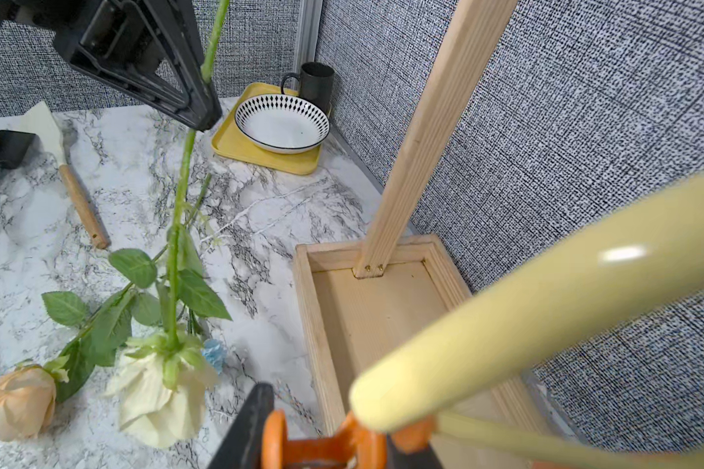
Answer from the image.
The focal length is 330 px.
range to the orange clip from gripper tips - 1.6 cm
